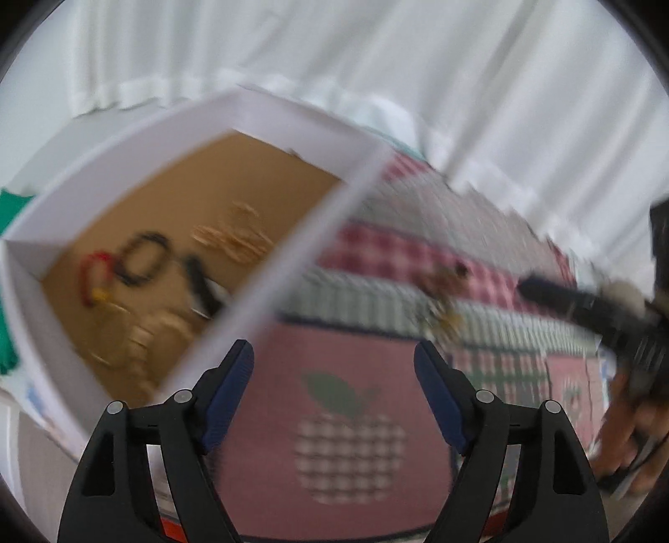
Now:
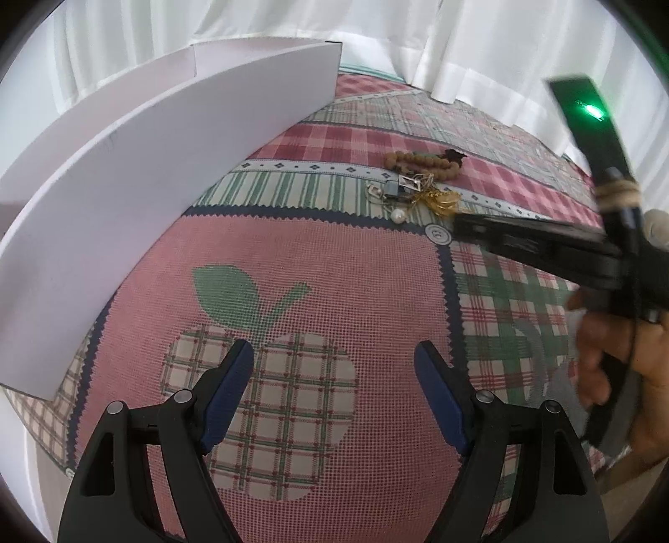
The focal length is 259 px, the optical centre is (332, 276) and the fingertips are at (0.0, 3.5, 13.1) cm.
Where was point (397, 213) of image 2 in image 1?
[429, 333]
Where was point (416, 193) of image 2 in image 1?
[438, 315]
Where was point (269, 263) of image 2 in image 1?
[355, 372]
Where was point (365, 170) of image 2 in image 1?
[406, 289]
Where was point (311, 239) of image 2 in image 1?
[379, 354]
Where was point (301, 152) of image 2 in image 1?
[359, 264]
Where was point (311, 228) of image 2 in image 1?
[378, 344]
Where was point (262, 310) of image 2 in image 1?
[354, 403]
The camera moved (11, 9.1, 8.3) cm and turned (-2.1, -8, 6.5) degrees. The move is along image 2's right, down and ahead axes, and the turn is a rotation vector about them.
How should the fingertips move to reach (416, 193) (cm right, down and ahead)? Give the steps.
In image 1: (438, 315)
Lens distortion: too large to triangulate
Depth by eye ≈ 20.6 cm
Right of the camera ≈ 7.2 cm
Down from the camera ≈ -7.2 cm
Offset = (right, down, depth) - fingertips = (7.2, -7.2, 20.6) - (0.0, 3.5, 13.1) = (7.2, -10.7, 7.5) cm
Between the fingers? no
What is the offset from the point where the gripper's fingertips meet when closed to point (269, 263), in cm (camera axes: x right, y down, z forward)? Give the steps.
In image 1: (355, 372)
Lens distortion: small
With the camera's turn undone = (355, 372) rotated by (2.1, 8, -6.5) degrees = (402, 358)
Parallax in x = 402 - 269 = 133 px
Pixels from centre = 402 - 332 = 70 px
Depth = (focal length · move right - pixels from centre · move ahead) / parallax = (259 · 11 - 70 · 8.3) / 133 = (2849 - 581) / 133 = 2268 / 133 = 17.1 cm
Right of the camera = (x - centre x) · depth / focal length = (269 - 332) · 17.1 / 259 = -4.2 cm
Down from the camera = (y - centre y) · depth / focal length = (263 - 276) · 17.1 / 259 = -0.9 cm
Offset = (right, down, depth) - fingertips = (-4.2, -0.9, 17.1) - (0.0, 3.5, 13.1) = (-4.2, -4.4, 4.0) cm
Between the fingers? no
